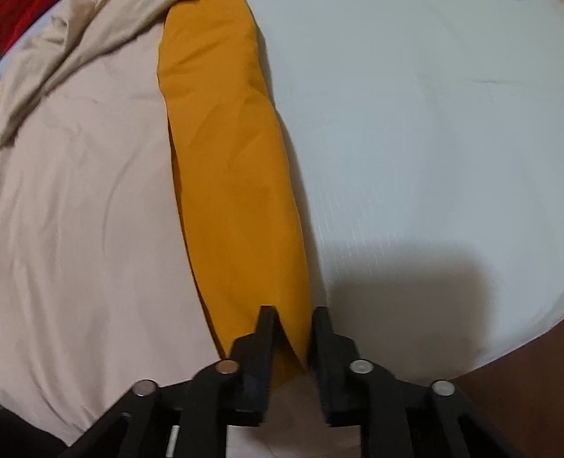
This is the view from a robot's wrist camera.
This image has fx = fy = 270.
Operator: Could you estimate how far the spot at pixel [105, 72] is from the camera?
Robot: 19.5 centimetres, roughly.
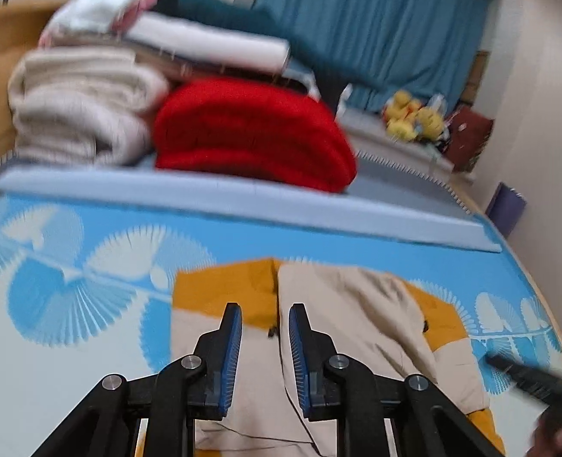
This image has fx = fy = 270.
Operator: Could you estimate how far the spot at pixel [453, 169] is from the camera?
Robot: 122.6 centimetres, roughly.
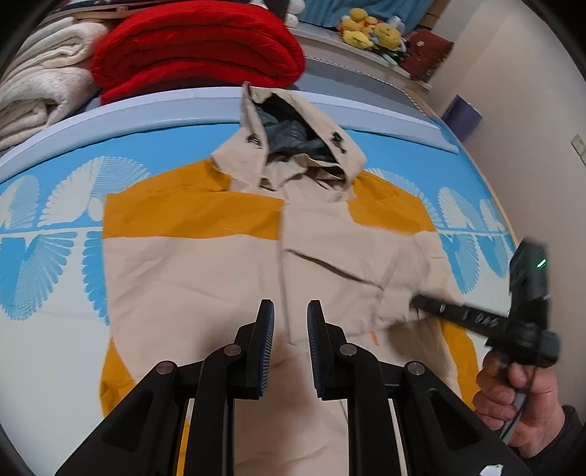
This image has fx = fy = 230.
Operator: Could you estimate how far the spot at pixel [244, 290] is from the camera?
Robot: 25.9 centimetres, roughly.
